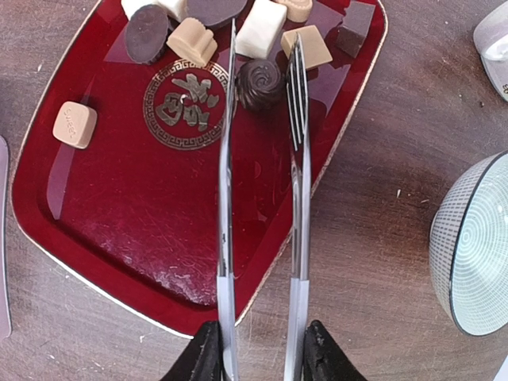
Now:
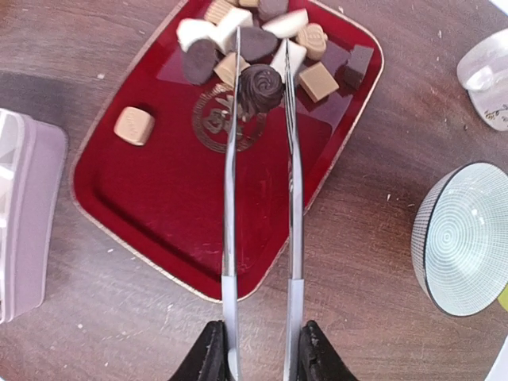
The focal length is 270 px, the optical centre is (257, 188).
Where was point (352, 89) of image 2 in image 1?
[349, 57]
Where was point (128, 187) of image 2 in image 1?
[76, 201]
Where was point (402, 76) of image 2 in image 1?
[407, 42]
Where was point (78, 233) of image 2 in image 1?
[31, 258]
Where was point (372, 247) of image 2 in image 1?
[380, 255]
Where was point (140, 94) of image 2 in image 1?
[80, 83]
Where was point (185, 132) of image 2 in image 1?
[135, 127]
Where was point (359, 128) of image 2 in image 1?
[359, 108]
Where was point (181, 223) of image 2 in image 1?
[140, 242]
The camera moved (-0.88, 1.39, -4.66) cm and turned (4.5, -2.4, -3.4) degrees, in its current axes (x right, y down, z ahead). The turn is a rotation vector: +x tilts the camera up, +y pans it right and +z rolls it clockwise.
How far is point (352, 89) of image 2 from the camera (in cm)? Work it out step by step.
Match in image 1: (349, 57)
Lens distortion: too large to triangulate
Depth: about 19.8 cm
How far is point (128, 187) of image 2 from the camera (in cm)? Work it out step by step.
Match in image 1: (76, 201)
Lens distortion: too large to triangulate
Depth: about 19.4 cm
